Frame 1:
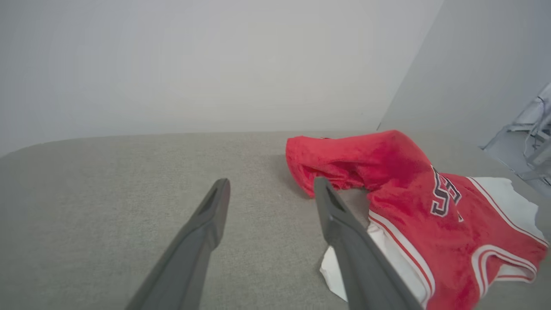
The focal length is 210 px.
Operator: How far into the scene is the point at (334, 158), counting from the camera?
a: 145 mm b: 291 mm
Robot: b
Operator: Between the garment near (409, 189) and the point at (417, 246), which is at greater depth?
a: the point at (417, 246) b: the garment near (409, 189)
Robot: b
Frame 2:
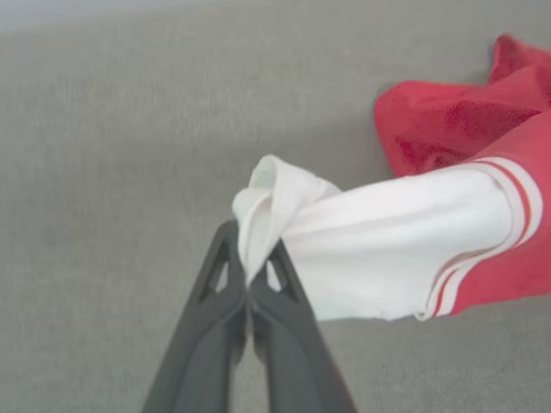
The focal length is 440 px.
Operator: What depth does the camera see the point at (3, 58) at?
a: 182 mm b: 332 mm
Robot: b
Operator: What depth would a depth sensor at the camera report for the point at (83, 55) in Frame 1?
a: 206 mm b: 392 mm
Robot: b
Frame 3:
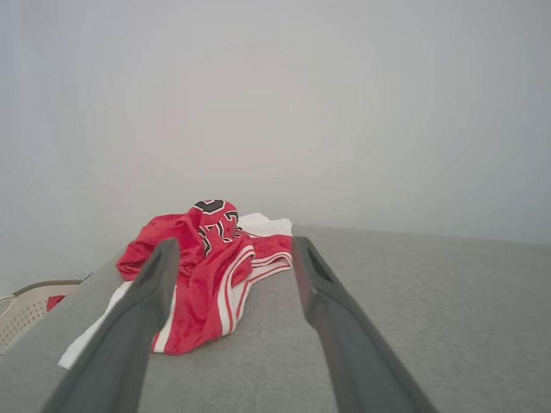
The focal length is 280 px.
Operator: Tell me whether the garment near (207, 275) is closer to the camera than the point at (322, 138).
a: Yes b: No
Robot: a
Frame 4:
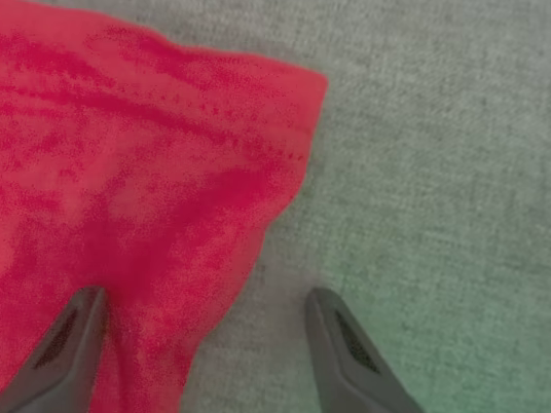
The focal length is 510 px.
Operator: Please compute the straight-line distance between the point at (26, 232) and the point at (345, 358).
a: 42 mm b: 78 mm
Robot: b
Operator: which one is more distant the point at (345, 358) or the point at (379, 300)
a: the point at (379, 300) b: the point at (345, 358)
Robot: a
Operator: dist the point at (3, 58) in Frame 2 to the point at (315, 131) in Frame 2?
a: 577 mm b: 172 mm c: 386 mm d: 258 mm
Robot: d
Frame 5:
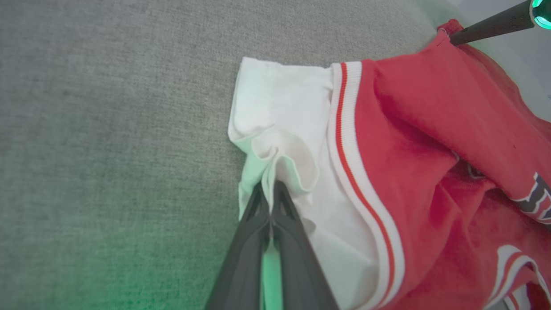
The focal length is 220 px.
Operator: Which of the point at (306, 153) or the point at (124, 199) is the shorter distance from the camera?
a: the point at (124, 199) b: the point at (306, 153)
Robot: a
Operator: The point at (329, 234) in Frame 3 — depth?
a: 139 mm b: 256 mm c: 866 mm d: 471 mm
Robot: d
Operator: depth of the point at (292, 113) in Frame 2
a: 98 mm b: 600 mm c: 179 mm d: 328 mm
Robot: d
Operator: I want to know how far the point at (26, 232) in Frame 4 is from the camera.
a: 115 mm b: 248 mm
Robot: a
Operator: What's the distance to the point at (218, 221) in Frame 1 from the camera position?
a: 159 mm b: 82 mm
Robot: b
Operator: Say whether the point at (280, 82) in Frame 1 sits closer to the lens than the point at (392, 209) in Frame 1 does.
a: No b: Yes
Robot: a
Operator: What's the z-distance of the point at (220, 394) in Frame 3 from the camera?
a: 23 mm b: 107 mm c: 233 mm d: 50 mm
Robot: c
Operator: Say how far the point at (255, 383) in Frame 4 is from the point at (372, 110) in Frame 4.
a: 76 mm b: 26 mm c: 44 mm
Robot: a
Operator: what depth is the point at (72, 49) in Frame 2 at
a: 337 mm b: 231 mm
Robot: a
